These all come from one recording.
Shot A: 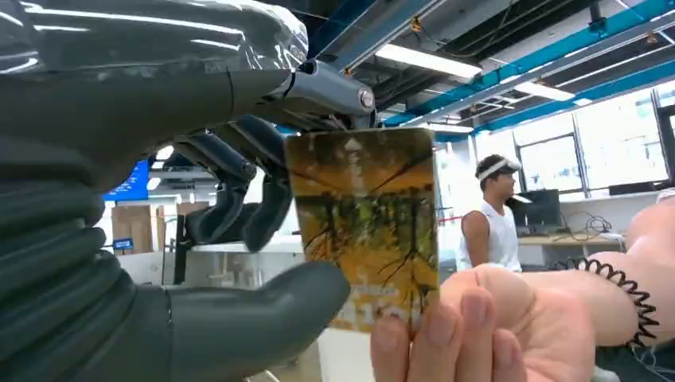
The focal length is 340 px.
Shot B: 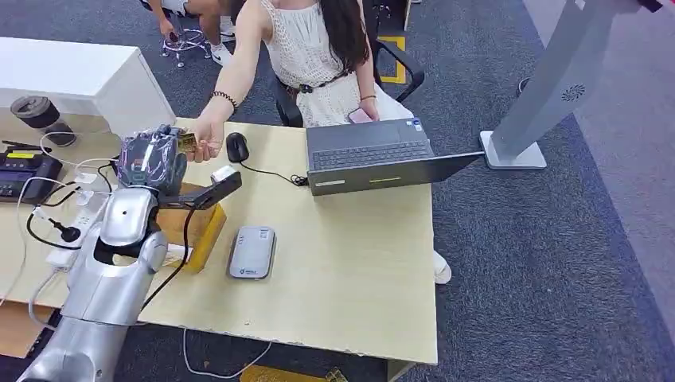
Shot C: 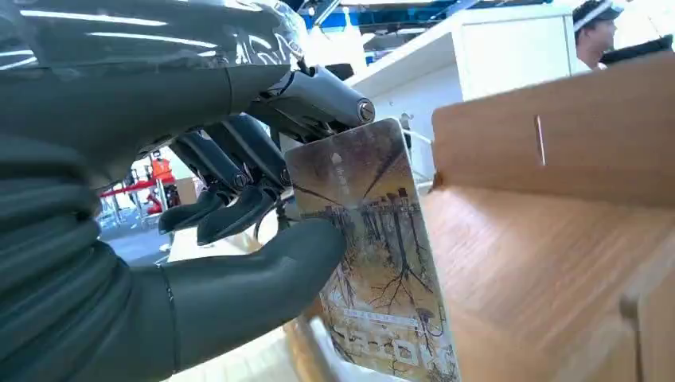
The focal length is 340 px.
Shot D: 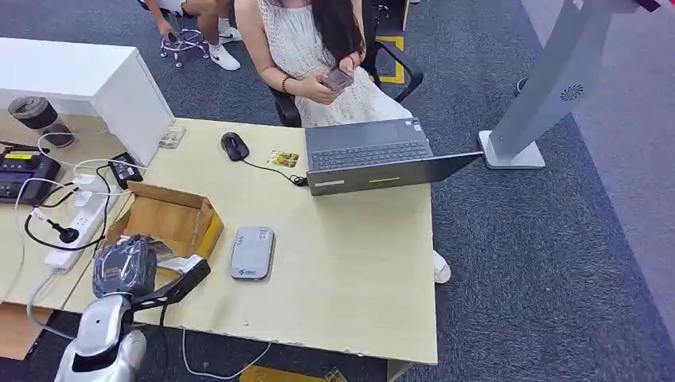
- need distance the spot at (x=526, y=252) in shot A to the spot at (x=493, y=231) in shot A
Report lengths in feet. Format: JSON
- {"value_ft": 2.1}
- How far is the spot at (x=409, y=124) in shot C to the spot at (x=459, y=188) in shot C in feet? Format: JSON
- {"value_ft": 1.5}
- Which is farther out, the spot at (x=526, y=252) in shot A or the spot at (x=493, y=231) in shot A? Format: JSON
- {"value": "spot at (x=526, y=252) in shot A"}
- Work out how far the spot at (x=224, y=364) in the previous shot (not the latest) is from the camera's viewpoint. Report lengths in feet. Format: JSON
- {"value_ft": 0.8}
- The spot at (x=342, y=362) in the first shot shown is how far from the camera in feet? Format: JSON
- {"value_ft": 1.4}
